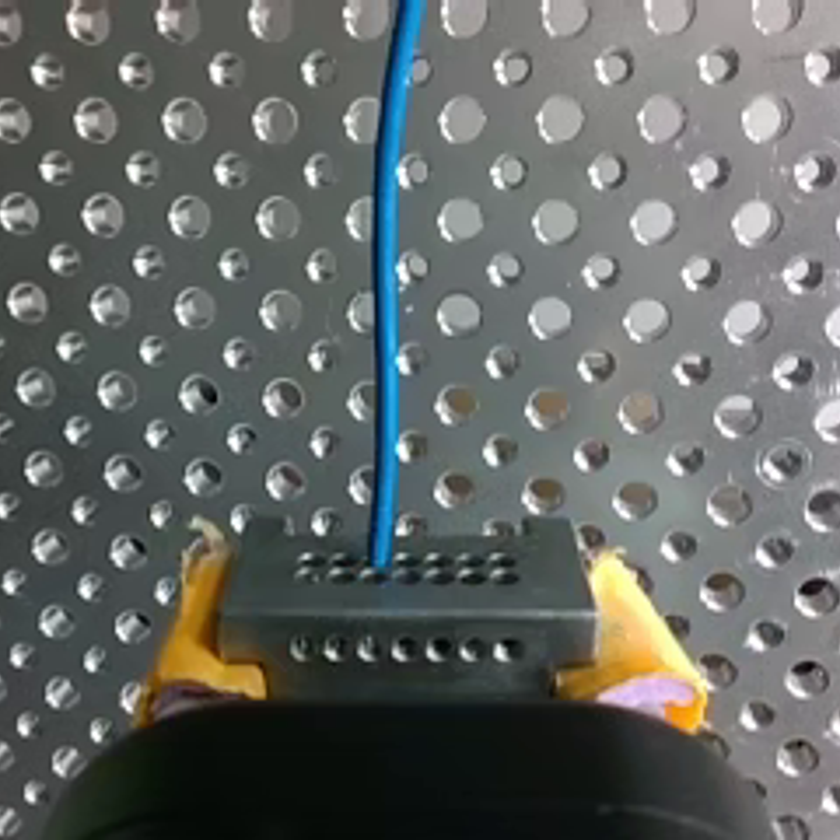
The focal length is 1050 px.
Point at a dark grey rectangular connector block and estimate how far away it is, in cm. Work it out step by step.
Pixel: (460, 624)
Edges: (222, 609), (593, 609)
Apparent size = 593 - 222 = 371 px
Real size ≈ 4.0 cm
Depth = focal length * real size / apparent size = 1050 * 4.0 / 371 = 11.3 cm
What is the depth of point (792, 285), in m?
0.219
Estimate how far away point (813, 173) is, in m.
0.215
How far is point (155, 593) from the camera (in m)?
0.261
